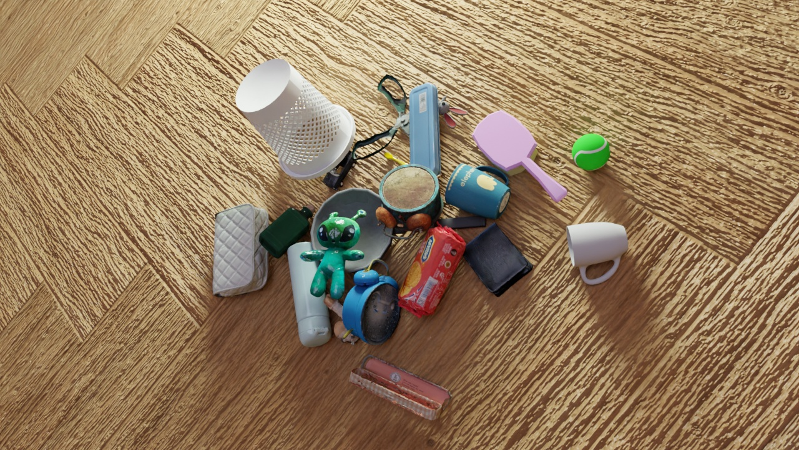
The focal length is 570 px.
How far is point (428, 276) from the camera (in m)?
1.020
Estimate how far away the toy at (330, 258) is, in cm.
111.0
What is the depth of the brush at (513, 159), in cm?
108.2
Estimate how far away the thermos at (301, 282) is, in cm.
115.9
